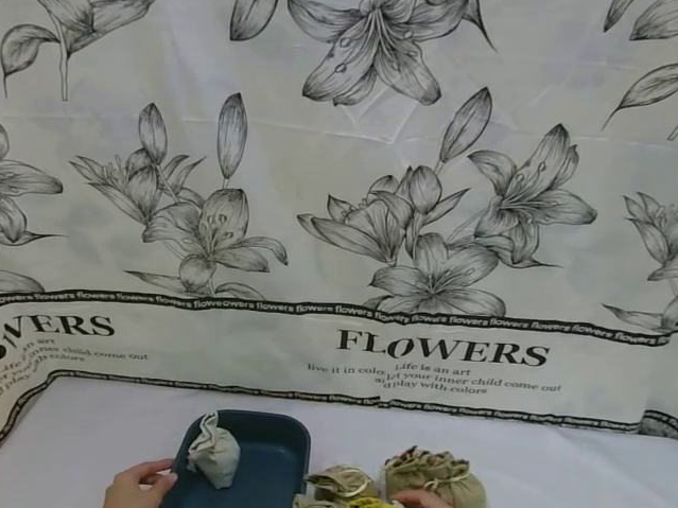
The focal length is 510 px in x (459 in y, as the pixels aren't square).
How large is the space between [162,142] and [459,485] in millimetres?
566

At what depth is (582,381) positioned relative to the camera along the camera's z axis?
2.430 feet

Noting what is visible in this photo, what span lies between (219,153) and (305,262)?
18.1 cm

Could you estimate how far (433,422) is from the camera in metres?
0.784

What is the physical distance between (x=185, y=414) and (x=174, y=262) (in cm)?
28.2

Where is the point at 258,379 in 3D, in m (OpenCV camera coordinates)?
(-0.125, 0.215, 0.773)

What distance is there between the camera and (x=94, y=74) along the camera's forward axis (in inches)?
20.31

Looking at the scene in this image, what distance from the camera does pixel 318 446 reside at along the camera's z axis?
2.348ft

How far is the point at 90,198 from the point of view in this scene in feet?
1.939

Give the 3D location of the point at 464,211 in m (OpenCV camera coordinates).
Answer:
(0.144, -0.054, 0.602)

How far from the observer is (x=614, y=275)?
2.071ft

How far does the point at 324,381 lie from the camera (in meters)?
0.772

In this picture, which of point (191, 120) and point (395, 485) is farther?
point (395, 485)

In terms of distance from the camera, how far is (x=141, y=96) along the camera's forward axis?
0.529 metres

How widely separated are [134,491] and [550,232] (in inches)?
22.44

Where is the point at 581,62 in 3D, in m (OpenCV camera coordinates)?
(0.228, -0.200, 0.511)

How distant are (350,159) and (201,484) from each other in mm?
492

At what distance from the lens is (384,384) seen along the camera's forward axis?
2.509 ft

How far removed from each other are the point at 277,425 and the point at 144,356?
0.781 feet
